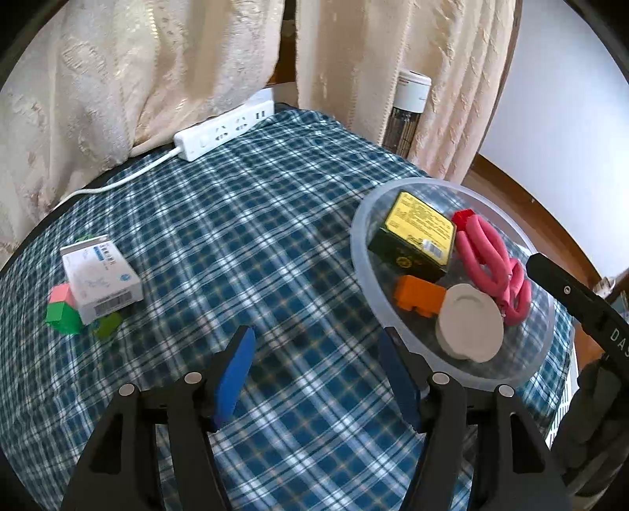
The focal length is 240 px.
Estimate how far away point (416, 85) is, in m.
0.40
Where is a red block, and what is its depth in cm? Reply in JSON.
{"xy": [462, 217], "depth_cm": 22.1}
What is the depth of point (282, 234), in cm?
21.8
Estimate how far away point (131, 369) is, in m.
0.14
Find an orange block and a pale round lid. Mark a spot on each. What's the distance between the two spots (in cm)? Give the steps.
Orange block: at (419, 295), depth ≈ 15.6 cm
Pale round lid: at (470, 322), depth ≈ 15.5 cm
Gap across the image ≈ 5.2 cm
Depth gap = 15.6 − 15.5 = 0.1 cm
Distance = √(gap across the image² + depth gap²) = √(5.2² + 0.1²) = 5.2 cm
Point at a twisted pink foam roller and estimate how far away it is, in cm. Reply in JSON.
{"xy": [487, 259], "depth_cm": 17.5}
